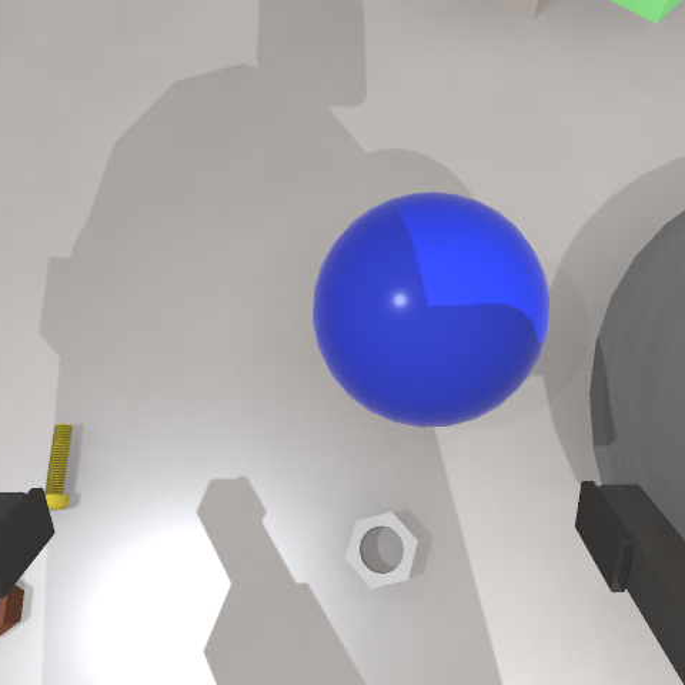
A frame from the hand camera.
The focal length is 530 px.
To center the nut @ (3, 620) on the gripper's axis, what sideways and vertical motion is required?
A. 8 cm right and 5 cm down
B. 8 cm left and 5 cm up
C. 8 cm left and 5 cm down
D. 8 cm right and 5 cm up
C. 8 cm left and 5 cm down
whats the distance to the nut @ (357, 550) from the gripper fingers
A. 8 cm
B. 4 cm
B. 4 cm
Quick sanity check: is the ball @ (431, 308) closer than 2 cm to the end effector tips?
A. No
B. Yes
A. No
